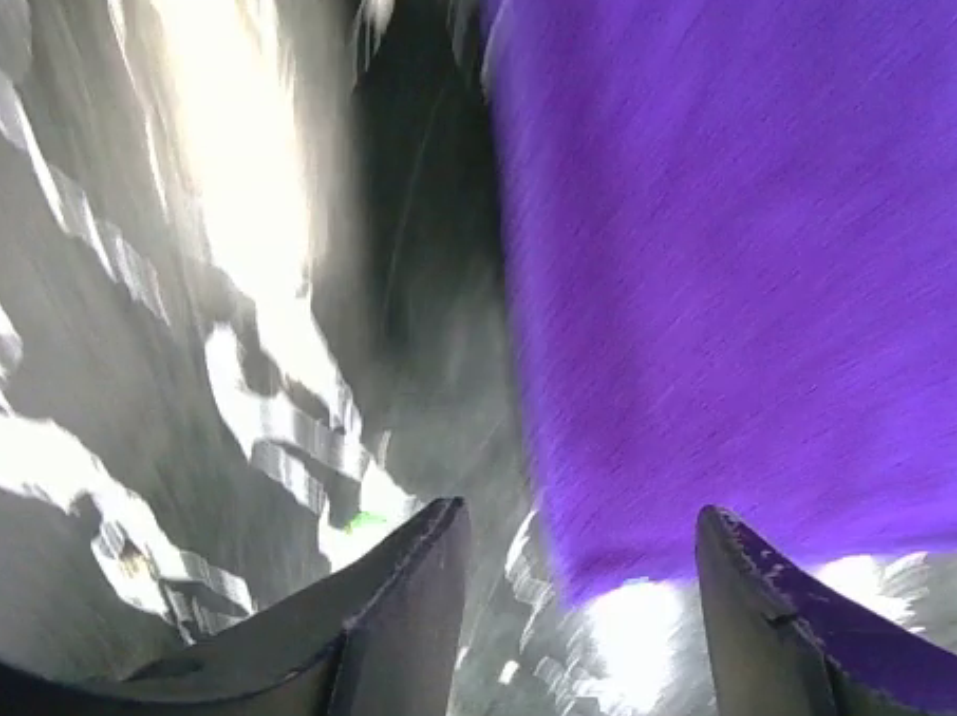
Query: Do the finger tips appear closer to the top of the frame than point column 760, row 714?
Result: yes
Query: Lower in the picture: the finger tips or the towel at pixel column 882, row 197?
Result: the finger tips
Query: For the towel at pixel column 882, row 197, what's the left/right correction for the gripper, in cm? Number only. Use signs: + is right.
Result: 6.2
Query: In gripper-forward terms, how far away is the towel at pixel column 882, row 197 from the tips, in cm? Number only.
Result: 6.5
